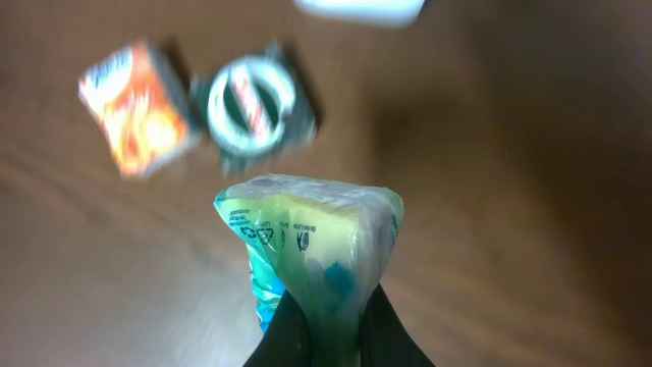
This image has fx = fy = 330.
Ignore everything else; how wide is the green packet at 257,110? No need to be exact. 3 inches
